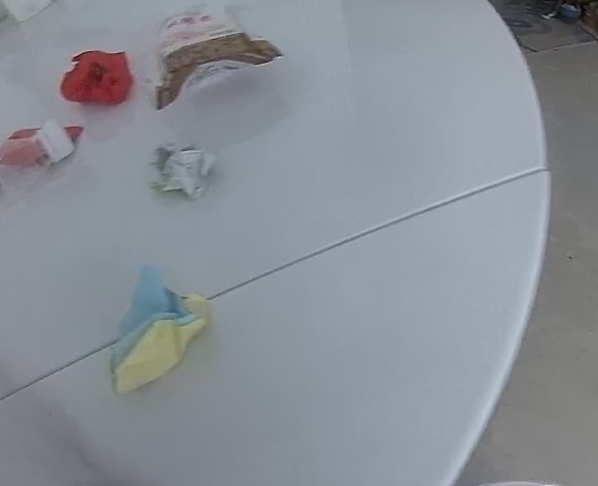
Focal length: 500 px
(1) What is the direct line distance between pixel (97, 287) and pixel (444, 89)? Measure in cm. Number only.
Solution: 28
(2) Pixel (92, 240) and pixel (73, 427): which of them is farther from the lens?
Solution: pixel (92, 240)
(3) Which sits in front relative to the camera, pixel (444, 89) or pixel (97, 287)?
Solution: pixel (97, 287)
